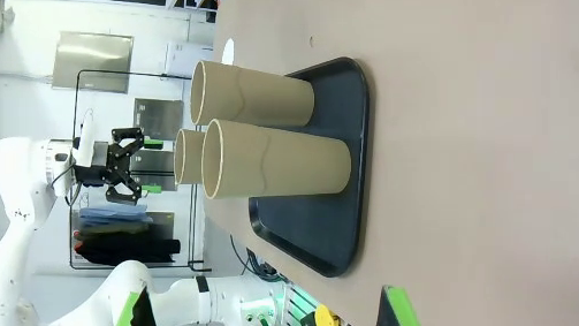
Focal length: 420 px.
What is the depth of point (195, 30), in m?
4.24
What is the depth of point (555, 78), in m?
0.23
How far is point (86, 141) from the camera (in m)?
0.69
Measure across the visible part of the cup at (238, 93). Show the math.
Actual size ≈ 16.6 cm
Edge pixels: (191, 92), (313, 96)
Size in the image = √((313 − 191)² + (96 − 92)²) = 122 px
